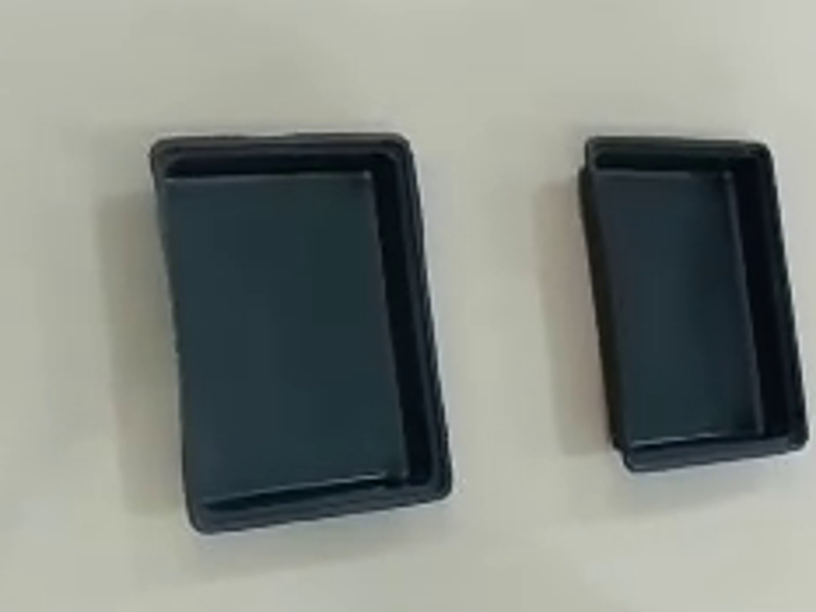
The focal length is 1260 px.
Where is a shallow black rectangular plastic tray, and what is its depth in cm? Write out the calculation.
Location: (288, 229)
Edges: (176, 337), (430, 312)
Apparent span = √((430 - 176)² + (337 - 312)²) = 255 px
True span ≈ 13.0 cm
Depth = focal length × true span / apparent span = 1260 × 13.0 / 255 = 64.2 cm
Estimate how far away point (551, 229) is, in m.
0.701
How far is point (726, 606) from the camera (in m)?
0.740
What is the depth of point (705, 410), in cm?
73.6
